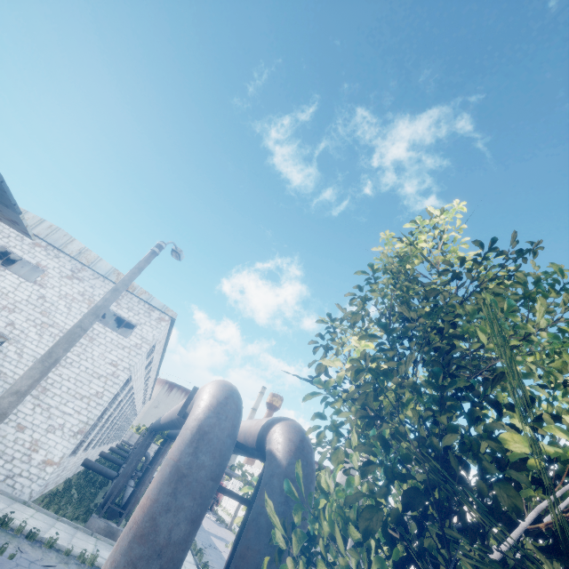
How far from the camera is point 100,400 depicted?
16141mm

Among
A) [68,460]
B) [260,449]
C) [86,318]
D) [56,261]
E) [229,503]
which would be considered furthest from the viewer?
[229,503]

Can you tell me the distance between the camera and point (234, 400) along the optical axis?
3.25 metres

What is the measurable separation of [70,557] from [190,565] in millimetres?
8536

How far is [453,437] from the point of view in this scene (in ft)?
5.20

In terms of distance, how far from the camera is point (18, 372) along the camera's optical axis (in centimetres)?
1520

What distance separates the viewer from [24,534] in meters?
10.6

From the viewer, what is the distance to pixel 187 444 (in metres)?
2.70

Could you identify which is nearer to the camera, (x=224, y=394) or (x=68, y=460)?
(x=224, y=394)

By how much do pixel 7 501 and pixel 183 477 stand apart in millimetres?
16935

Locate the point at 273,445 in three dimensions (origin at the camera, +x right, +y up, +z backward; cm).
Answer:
(-13, -189, -333)

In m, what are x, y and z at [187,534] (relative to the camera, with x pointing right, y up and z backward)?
(-0.82, -2.10, -2.39)

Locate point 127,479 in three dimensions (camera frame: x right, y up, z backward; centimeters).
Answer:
(-848, -1055, -1538)

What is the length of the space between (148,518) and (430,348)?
293cm

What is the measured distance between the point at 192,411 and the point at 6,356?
18697 millimetres

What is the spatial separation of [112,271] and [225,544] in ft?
83.8

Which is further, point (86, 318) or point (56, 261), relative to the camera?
point (56, 261)

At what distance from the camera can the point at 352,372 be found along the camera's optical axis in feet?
5.60

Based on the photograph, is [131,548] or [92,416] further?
[92,416]

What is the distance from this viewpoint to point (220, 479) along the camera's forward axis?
8.93 feet

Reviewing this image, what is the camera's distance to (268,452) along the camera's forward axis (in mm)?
3350

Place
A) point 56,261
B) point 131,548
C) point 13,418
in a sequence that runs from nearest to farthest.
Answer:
point 131,548 → point 13,418 → point 56,261

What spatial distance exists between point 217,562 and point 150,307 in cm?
1819
